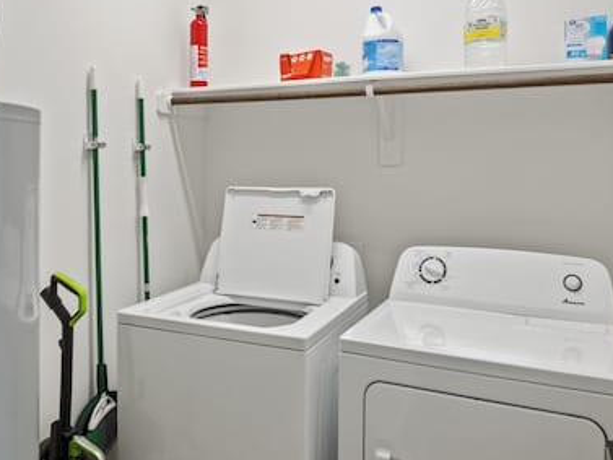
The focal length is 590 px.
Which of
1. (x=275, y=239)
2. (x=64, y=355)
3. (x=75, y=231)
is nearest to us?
(x=64, y=355)

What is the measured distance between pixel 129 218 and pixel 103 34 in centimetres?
67

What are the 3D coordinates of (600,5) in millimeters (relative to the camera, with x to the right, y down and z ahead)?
(982, -753, 2049)

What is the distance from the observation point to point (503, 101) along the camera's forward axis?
7.18 ft

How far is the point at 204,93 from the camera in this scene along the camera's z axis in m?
2.31

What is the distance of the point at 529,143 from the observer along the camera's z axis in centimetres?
216

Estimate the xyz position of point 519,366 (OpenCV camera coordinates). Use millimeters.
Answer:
(520, 336, 1495)

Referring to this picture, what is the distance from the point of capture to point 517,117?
7.13ft

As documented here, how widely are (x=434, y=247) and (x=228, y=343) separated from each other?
850mm

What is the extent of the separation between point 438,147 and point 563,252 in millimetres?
581

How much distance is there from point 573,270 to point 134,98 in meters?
1.66

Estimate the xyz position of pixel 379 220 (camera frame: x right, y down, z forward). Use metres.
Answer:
(0.29, -0.04, 2.39)

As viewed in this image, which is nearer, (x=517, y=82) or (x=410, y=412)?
(x=410, y=412)

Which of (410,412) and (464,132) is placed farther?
(464,132)

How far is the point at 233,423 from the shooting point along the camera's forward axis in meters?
1.75

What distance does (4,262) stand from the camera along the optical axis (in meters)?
0.97

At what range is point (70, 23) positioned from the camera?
1.90 m

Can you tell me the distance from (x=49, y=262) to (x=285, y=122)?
44.9 inches

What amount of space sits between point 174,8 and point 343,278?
1325 millimetres

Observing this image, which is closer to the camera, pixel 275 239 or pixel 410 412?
pixel 410 412

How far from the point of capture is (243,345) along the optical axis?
1.73 meters

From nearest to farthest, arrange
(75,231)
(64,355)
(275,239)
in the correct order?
(64,355) → (75,231) → (275,239)

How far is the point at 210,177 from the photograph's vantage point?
8.79ft
